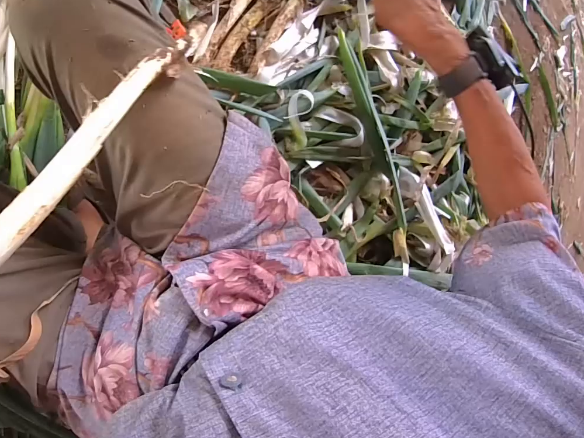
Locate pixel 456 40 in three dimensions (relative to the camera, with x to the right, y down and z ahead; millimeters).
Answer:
(181, -170, 310)

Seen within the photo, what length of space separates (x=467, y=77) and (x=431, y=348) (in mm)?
251

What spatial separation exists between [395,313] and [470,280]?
0.328 ft

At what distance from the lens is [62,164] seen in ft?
0.473

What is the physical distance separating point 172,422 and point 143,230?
0.615 ft

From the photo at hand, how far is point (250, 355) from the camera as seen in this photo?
0.216m

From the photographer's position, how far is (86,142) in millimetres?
152

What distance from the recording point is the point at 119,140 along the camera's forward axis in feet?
0.822

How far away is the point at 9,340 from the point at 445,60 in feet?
1.637

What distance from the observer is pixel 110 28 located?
0.679 feet

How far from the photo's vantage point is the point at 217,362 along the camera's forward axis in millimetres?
213

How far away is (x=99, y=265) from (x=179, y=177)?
158 millimetres

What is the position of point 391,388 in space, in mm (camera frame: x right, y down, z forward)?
(64, 97, 188)

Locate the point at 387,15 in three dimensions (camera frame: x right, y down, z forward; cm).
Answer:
(11.1, -19.9, 31.8)

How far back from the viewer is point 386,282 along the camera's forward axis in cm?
28.3

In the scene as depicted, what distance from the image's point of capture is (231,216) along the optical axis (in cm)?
30.4

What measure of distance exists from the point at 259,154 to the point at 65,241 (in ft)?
1.016

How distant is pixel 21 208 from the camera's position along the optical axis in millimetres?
130
